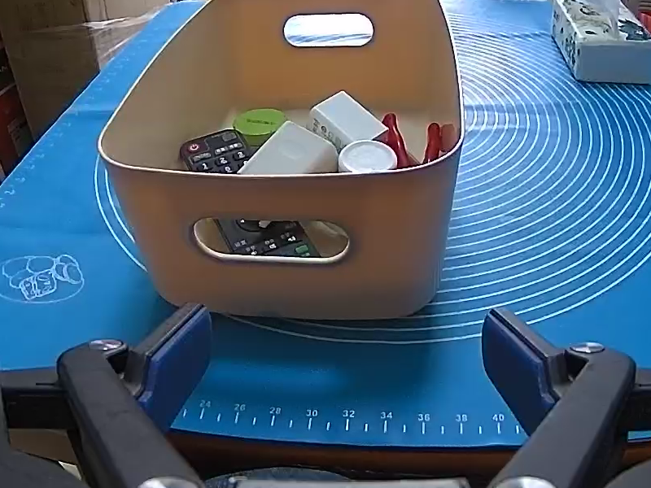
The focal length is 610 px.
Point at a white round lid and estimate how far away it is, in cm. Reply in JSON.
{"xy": [368, 154], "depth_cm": 39.3}
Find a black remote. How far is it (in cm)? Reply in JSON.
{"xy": [218, 151], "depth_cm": 44.4}
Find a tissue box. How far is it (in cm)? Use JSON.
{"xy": [599, 39], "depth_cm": 58.5}
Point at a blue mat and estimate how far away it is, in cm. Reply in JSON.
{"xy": [577, 161], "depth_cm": 49.3}
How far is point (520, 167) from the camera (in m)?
0.49
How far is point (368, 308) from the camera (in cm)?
34.2
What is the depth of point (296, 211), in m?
0.29
